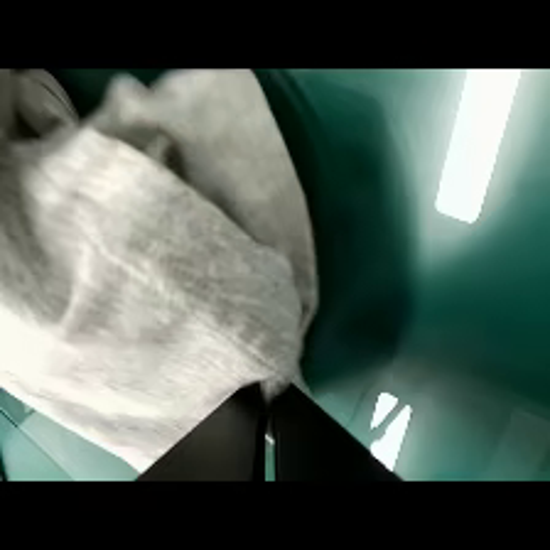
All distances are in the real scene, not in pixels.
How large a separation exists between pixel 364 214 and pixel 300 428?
2.10 inches

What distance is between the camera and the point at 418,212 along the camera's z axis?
0.127m

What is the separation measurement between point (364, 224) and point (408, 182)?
0.016 m

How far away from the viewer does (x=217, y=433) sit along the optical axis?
4.86 inches

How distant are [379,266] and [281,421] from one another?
0.149 ft

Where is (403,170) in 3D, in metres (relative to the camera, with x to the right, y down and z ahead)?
(0.037, -0.030, 0.125)

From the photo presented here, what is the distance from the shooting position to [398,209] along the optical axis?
13.0cm

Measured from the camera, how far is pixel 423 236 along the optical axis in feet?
0.423

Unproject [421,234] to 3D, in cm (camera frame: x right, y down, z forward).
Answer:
(4.2, -1.6, 12.9)

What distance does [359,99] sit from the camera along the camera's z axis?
125mm

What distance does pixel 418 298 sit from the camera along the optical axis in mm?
137

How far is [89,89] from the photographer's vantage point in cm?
16.0

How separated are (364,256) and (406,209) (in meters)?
0.017

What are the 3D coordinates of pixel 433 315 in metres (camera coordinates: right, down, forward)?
(0.047, 0.002, 0.137)

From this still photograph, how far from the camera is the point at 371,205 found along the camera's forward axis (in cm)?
13.4

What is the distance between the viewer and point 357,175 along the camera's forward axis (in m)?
0.133
